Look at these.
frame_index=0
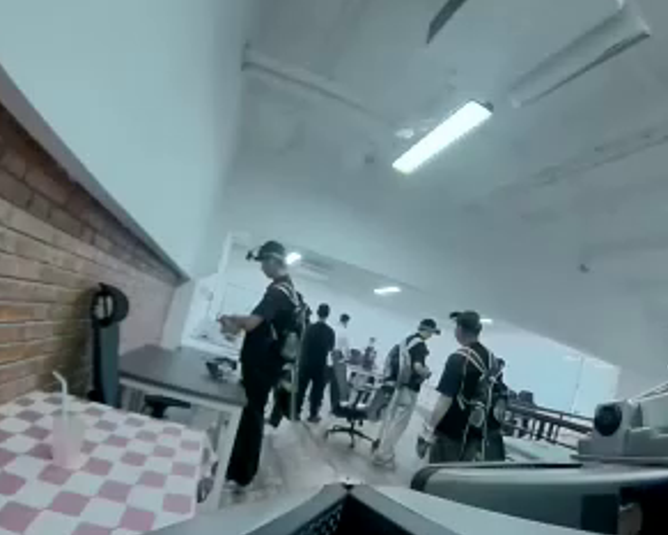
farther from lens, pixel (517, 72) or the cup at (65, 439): pixel (517, 72)
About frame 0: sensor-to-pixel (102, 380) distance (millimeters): 1092
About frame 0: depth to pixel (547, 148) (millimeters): 2821
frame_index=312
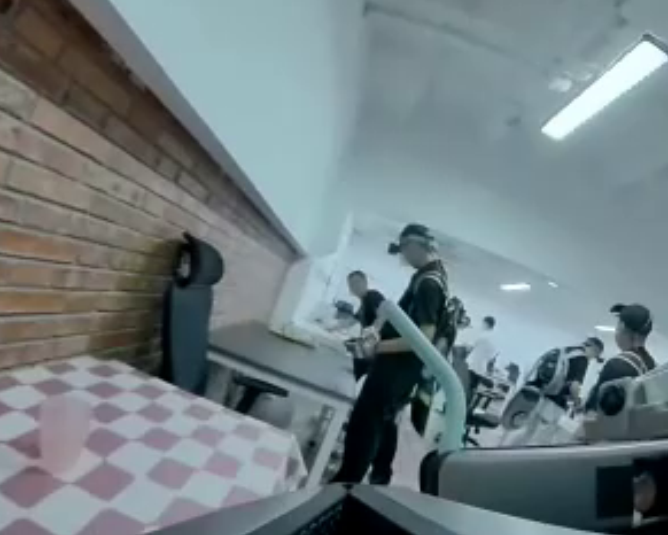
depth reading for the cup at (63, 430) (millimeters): 390
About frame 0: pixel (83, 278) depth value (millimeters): 1199
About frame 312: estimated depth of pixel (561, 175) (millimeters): 3088
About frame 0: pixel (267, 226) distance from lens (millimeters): 3754
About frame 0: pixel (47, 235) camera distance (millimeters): 870
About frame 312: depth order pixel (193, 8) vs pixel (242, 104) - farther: pixel (242, 104)
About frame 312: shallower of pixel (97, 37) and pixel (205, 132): pixel (97, 37)
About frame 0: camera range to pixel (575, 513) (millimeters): 87
